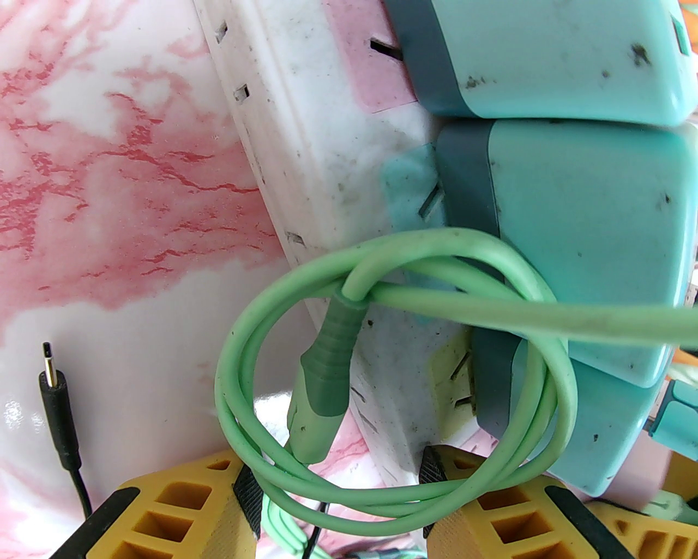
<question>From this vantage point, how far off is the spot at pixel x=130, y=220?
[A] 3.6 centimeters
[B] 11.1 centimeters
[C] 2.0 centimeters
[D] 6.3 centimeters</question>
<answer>[D]</answer>
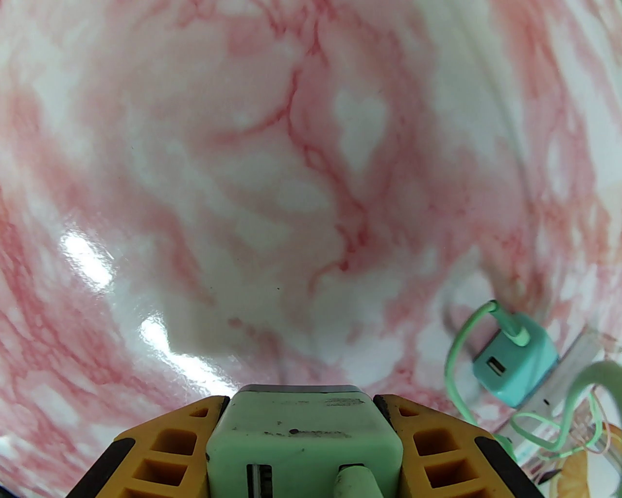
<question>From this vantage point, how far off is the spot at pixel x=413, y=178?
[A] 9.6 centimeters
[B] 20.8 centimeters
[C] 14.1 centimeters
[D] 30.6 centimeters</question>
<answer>[A]</answer>
